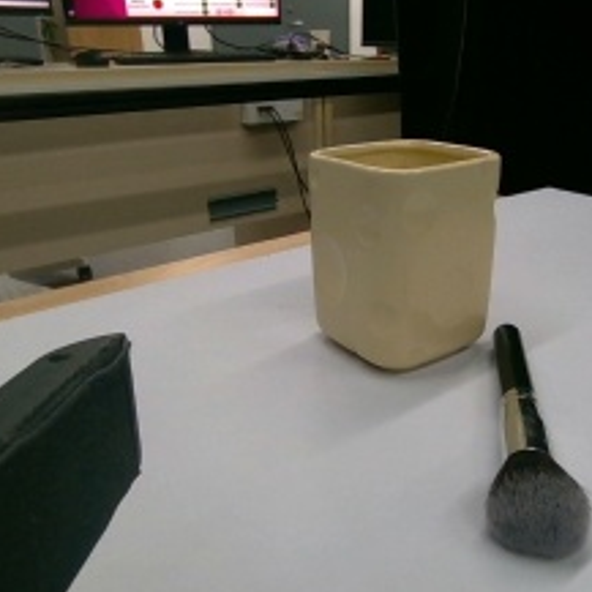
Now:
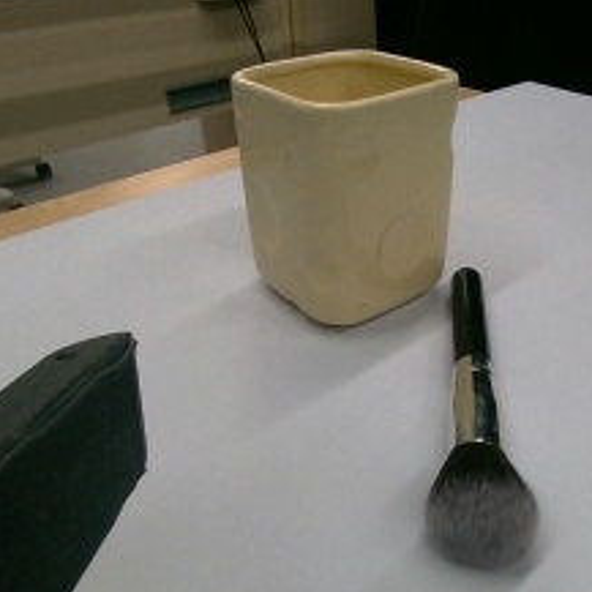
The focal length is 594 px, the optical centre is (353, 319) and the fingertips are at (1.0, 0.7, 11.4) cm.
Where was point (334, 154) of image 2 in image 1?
[398, 211]
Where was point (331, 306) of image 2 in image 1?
[388, 350]
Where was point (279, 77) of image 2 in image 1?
[346, 157]
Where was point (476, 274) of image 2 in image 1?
[515, 329]
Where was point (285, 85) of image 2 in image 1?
[354, 159]
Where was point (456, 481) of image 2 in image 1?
[515, 474]
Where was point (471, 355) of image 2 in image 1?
[516, 388]
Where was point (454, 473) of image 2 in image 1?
[512, 469]
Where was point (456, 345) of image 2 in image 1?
[502, 384]
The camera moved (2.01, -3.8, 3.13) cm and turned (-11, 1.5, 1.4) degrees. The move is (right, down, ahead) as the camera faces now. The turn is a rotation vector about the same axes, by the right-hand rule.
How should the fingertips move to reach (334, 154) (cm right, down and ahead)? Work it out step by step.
Same point in image 1: (398, 211)
Lens distortion: small
Without the rotation = (398, 211) rotated by (11, -1.5, -1.4) degrees = (380, 87)
Parallax in y = 87 − 154 = -67 px
Pixels from centre = 87 − 319 = -232 px
Depth = (focal length × move down − pixels from centre × move ahead) ÷ parallax = (594 × (-3.8) − (-232) × 3.13) ÷ (-67) = (-2257.2 − (-726.16)) ÷ (-67) = -1531.04 ÷ (-67) = 22.9 cm
Right of the camera = (x − centre x) × depth ÷ focal length = (334 − 353) × 22.9 ÷ 594 = -0.7 cm
Down from the camera = (y − centre y) × depth ÷ focal length = (154 − 319) × 22.9 ÷ 594 = -6.4 cm
Offset = (right, down, depth) − fingertips = (-0.7, -6.4, 22.9) − (1.0, 0.7, 11.4) = (-1.7, -7.1, 11.5) cm
Would the fingertips close on that exact spot? no
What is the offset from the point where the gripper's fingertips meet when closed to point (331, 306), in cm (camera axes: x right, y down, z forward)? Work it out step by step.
Same point in image 1: (388, 350)
Lens distortion: small
Without the rotation = (388, 350) rotated by (11, -1.5, -1.4) degrees = (372, 235)
Parallax in y = 235 − 306 = -71 px
Pixels from centre = 235 − 319 = -84 px
Depth = (focal length × move down − pixels from centre × move ahead) ÷ parallax = (594 × (-3.8) − (-84) × 3.13) ÷ (-71) = (-2257.2 − (-262.92)) ÷ (-71) = -1994.28 ÷ (-71) = 28.1 cm
Right of the camera = (x − centre x) × depth ÷ focal length = (331 − 353) × 28.1 ÷ 594 = -1.0 cm
Down from the camera = (y − centre y) × depth ÷ focal length = (306 − 319) × 28.1 ÷ 594 = -0.6 cm
Offset = (right, down, depth) − fingertips = (-1.0, -0.6, 28.1) − (1.0, 0.7, 11.4) = (-2.0, -1.3, 16.7) cm
Would the fingertips close on that exact spot? no
